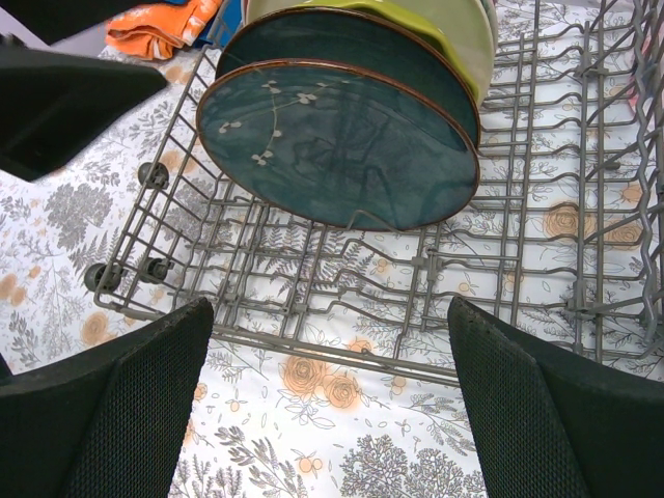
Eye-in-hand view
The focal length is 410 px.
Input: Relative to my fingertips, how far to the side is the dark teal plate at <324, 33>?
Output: Left 0.2 in.
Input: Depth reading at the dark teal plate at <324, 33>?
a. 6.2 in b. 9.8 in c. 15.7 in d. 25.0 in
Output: b. 9.8 in
